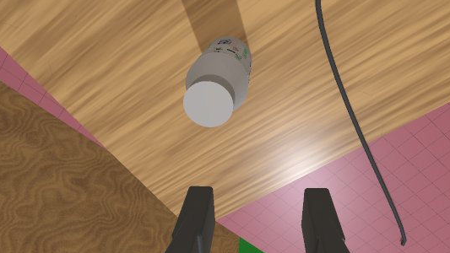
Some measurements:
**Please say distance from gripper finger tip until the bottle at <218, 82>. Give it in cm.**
8.1 centimetres

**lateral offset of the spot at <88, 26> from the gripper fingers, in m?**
left: 0.157 metres

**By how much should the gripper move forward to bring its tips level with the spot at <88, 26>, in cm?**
17.7 centimetres

